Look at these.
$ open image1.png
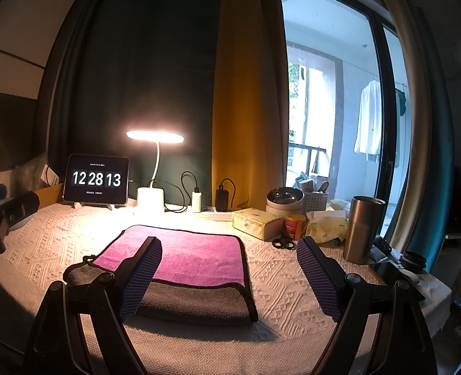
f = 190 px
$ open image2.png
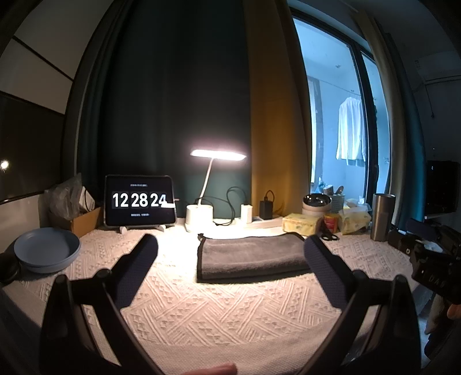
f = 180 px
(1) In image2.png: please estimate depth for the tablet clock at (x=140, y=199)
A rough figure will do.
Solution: It's about 53 centimeters away.
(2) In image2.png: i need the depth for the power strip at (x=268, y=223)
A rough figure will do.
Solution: Estimated at 63 centimeters.
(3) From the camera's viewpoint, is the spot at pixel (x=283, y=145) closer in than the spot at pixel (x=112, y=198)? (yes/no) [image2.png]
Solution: no
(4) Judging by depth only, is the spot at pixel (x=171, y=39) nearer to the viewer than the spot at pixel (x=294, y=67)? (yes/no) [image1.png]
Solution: yes
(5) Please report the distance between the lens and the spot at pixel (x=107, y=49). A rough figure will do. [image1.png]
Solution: Estimated at 51 centimeters.
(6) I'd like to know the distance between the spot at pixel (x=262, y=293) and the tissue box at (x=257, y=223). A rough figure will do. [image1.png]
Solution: Straight line: 23 centimeters.
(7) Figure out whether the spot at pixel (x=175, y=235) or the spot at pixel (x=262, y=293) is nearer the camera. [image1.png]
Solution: It's the spot at pixel (x=262, y=293).
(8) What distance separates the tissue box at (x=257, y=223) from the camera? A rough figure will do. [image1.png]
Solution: It's about 50 centimeters away.
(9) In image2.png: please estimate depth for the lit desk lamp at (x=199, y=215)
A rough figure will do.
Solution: Roughly 58 centimeters from the viewpoint.
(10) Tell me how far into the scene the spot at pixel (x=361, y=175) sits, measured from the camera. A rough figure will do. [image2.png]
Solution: The spot at pixel (x=361, y=175) sits about 175 centimeters away.
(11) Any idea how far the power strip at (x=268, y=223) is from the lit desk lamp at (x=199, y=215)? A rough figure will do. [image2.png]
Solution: Estimated: 25 centimeters.
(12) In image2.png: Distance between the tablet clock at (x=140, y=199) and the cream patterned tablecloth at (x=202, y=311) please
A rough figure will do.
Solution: Around 44 centimeters, point to point.
